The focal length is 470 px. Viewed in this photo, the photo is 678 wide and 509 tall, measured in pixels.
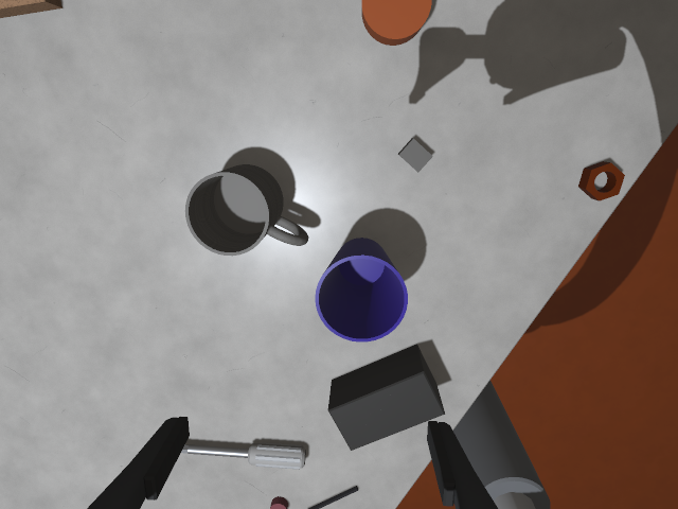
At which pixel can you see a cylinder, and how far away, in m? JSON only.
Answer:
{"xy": [394, 19], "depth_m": 0.400}

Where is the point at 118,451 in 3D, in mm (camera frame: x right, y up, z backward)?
(-273, -243, -577)

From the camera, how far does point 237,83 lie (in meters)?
0.45

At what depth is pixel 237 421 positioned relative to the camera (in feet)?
1.83

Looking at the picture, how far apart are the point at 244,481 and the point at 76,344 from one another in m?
0.26

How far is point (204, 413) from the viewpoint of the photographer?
55.6 cm

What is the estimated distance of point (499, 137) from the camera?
17.91 inches

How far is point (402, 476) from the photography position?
56.7cm

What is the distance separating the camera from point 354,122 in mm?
458

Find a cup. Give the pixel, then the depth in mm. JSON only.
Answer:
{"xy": [361, 293], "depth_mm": 482}

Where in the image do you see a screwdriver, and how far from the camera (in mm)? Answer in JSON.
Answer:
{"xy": [259, 454], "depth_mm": 542}

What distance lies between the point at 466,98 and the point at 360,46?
112 millimetres

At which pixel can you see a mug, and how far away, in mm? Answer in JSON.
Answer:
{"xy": [238, 211], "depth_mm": 483}

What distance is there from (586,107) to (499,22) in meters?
0.12

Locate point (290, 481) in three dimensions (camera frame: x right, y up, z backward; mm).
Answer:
(-60, -281, -577)

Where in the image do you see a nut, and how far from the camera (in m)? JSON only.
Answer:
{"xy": [609, 186], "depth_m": 0.454}

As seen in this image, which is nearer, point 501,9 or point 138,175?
point 501,9

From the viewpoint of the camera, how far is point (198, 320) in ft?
1.72

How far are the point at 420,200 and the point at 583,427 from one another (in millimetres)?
1201

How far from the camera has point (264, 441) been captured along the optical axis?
563 mm

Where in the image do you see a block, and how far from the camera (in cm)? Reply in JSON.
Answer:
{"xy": [415, 155], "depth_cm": 44.9}

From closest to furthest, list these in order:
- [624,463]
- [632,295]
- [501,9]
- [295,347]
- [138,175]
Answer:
[501,9]
[138,175]
[295,347]
[632,295]
[624,463]

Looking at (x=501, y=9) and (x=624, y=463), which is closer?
(x=501, y=9)
